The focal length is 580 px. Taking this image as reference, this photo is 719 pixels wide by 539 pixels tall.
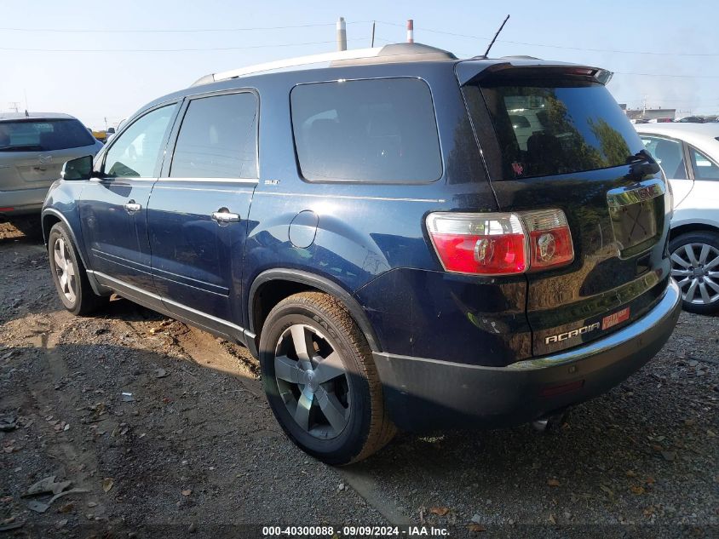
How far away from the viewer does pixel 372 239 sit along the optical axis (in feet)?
7.92

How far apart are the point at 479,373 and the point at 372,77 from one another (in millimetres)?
1385

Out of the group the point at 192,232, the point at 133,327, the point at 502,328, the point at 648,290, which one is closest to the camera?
the point at 502,328

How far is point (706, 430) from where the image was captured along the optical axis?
3.12m

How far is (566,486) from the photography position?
2706 mm

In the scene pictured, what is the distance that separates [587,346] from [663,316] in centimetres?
64

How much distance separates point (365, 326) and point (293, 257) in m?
0.51

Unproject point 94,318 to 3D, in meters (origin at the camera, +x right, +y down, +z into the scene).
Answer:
(-2.33, 0.43, 5.12)

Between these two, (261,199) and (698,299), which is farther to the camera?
(698,299)

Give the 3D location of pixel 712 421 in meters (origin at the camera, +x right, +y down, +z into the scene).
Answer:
(1.95, 0.84, 3.21)

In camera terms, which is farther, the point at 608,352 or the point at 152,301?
the point at 152,301

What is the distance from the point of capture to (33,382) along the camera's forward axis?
389 centimetres

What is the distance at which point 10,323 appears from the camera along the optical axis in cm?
502

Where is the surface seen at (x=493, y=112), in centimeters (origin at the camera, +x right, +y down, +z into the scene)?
(54, -63, 233)

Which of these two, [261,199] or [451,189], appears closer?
[451,189]

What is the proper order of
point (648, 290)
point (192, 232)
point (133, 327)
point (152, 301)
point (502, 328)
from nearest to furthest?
point (502, 328) → point (648, 290) → point (192, 232) → point (152, 301) → point (133, 327)

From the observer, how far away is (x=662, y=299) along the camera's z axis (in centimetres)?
285

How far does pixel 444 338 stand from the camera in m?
2.27

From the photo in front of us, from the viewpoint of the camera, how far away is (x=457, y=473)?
2839 mm

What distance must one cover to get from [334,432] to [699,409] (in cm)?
214

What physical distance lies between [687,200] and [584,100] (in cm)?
293

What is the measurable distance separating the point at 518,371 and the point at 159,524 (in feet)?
5.53

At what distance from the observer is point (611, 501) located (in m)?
2.58
